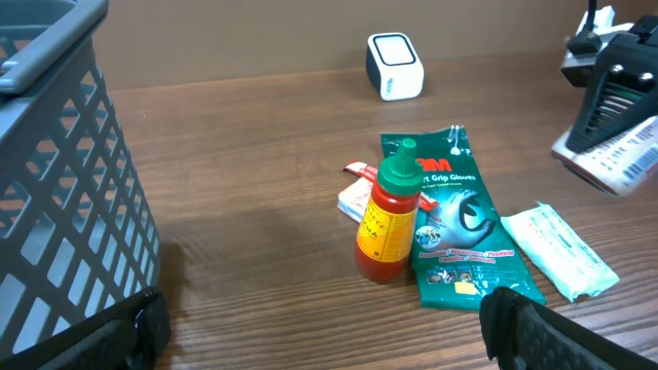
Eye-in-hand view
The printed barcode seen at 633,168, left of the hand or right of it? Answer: Right
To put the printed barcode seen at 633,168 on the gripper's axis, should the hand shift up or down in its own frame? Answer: Down
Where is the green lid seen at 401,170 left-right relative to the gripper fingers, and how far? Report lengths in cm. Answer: Right: 6.1 cm
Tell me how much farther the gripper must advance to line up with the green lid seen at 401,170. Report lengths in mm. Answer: 192 mm
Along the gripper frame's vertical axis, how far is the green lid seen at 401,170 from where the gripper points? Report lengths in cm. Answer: Down: 4.1 cm
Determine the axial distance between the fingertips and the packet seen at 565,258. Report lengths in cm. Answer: 23.1 cm
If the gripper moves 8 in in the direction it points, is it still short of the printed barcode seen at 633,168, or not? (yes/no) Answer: No
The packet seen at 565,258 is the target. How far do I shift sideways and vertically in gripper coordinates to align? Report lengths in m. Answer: Right: 0.268 m, then down: 0.167 m
